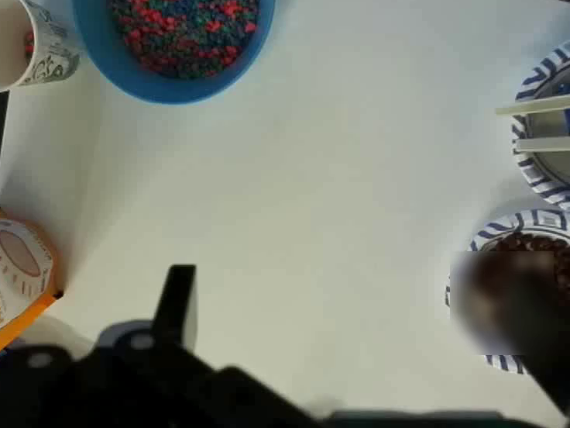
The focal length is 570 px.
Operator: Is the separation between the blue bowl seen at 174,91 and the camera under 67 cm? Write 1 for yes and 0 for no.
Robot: 1
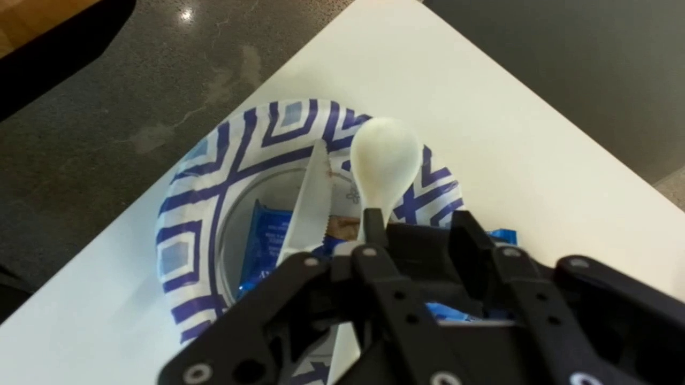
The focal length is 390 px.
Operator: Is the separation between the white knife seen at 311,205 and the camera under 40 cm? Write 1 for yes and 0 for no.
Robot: 1
